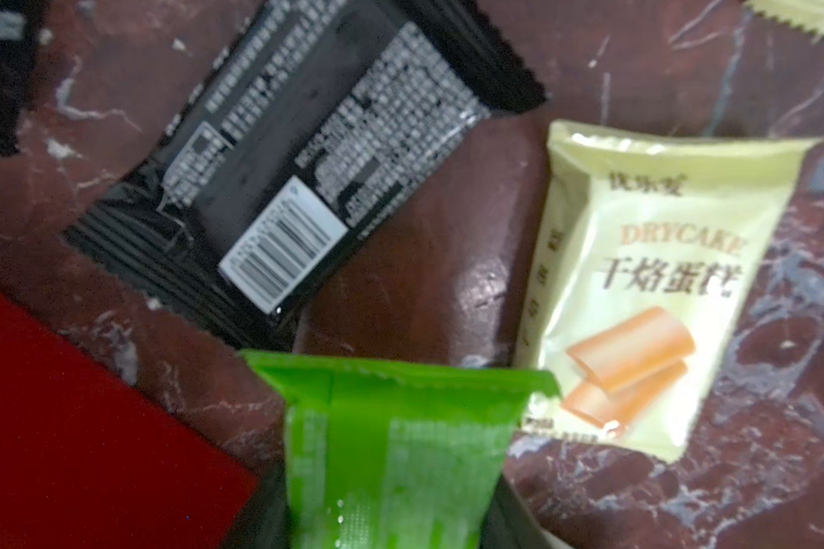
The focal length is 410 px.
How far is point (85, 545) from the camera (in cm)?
7.7
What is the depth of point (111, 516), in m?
0.08
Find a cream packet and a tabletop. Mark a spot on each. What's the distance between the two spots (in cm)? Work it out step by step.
Cream packet: at (644, 289), depth: about 8.9 cm
Tabletop: at (815, 453), depth: about 12.4 cm
Difference in the image plane: about 9.0 cm
Depth difference = 12.4 - 8.9 = 3.5 cm
Total distance = sqrt(difference in the image plane^2 + depth difference^2) = sqrt(9.0^2 + 3.5^2) = 9.7 cm
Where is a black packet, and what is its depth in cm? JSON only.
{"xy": [311, 150], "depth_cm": 7.9}
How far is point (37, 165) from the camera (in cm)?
9.4
